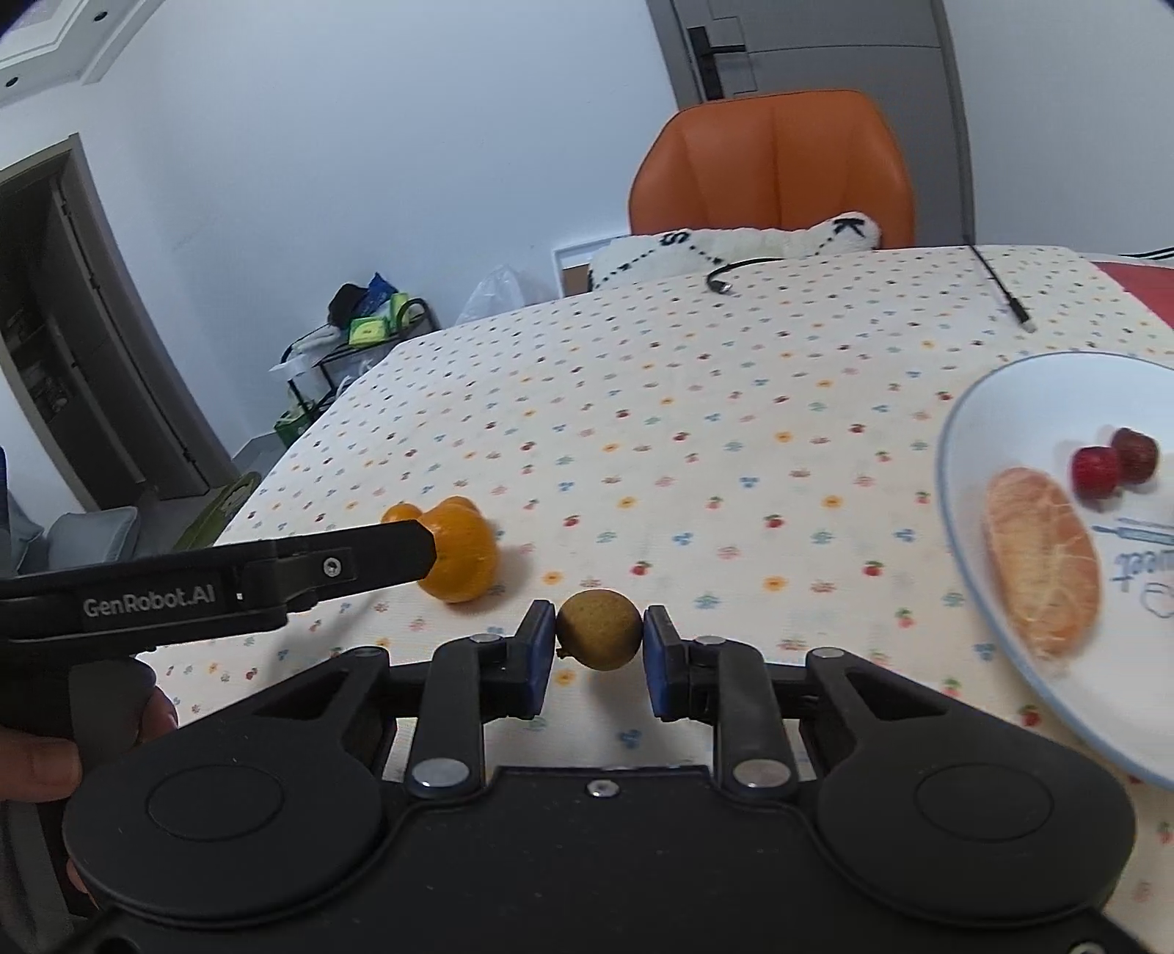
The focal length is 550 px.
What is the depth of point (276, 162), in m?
1.520
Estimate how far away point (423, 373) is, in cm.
46.6
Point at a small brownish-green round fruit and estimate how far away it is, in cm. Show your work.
Pixel: (596, 624)
Opposite edges: (599, 589), (599, 670)
Size in the image = 670 - 589 = 81 px
Real size ≈ 1.9 cm
Depth = focal length · real size / size in the image = 550 · 1.9 / 81 = 12.9 cm
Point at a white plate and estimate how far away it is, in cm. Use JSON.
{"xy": [1049, 405], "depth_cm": 17.6}
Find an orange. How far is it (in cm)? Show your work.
Pixel: (462, 571)
Opposite edges: (457, 500), (459, 601)
Size in the image = √((459 - 457)² + (601 - 500)²) = 101 px
Real size ≈ 4.2 cm
Depth = focal length · real size / size in the image = 550 · 4.2 / 101 = 22.9 cm
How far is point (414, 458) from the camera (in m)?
0.340
